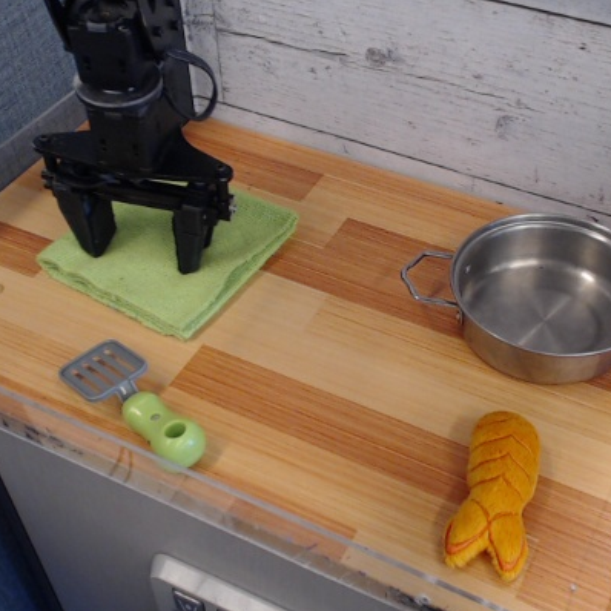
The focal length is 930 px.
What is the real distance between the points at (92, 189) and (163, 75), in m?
0.075
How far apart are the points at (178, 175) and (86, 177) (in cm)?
5.7
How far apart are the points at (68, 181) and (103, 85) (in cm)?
7.1
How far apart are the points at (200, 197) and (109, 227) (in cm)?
7.8
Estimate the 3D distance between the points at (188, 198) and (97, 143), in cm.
5.1
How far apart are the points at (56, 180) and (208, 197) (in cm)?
7.8
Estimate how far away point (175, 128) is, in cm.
47.8
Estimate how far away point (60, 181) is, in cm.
47.5
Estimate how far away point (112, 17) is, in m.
0.407
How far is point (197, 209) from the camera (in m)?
0.465
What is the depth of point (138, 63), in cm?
41.6
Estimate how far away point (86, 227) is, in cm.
49.2
